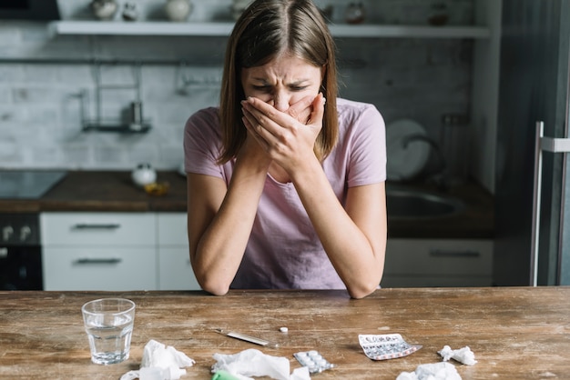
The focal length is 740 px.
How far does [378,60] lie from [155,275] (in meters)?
1.43

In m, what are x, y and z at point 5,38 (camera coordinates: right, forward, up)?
(-1.28, 3.37, 0.69)

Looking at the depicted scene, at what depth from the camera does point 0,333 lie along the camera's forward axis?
1.31 m

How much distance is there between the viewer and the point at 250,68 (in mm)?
1549

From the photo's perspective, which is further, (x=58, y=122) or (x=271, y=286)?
(x=58, y=122)

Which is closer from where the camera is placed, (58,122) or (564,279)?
(564,279)

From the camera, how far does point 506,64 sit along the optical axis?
2438 millimetres

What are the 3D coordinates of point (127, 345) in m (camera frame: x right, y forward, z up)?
(-0.26, 1.21, -0.26)

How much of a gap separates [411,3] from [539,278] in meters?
1.67

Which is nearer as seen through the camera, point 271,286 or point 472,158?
point 271,286

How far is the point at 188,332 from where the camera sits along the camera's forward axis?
131cm

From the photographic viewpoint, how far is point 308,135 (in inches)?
59.9

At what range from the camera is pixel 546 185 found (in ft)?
6.77

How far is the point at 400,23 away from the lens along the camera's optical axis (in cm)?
337

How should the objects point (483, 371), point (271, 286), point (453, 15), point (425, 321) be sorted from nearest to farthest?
point (483, 371) < point (425, 321) < point (271, 286) < point (453, 15)

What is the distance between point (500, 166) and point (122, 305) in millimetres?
1620

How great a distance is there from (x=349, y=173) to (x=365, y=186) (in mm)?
70

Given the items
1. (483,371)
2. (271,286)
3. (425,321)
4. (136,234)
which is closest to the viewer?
(483,371)

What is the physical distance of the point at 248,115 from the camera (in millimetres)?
1534

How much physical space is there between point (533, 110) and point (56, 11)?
2.11m

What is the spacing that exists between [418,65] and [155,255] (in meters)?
1.51

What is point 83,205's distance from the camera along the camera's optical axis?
110 inches

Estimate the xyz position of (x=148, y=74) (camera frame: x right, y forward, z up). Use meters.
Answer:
(-0.63, 3.42, 0.54)
